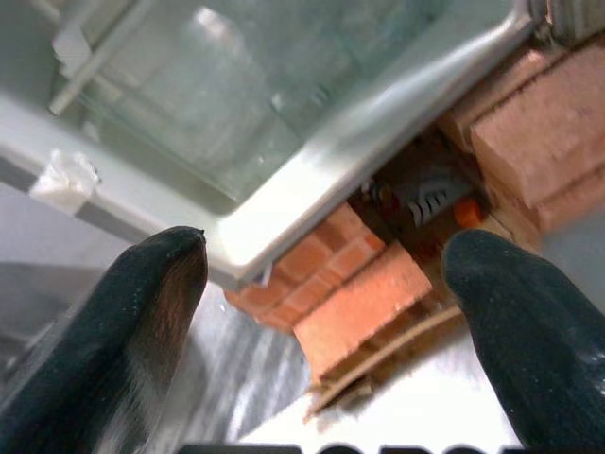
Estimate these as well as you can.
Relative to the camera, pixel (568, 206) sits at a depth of 16.1 in.
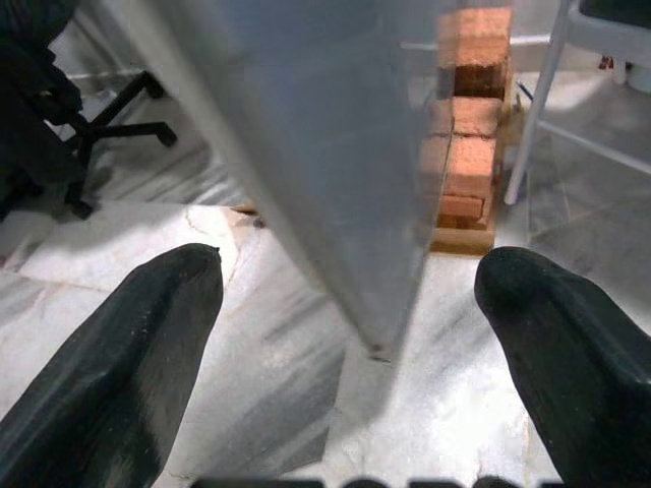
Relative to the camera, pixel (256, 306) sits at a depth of 35.7 in.
